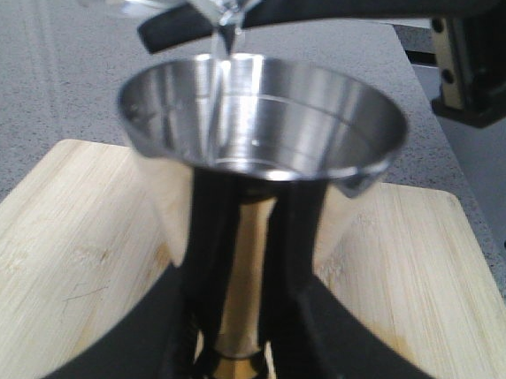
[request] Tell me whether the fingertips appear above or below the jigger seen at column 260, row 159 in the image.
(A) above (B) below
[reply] B
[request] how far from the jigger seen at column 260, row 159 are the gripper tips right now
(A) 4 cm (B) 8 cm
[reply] A
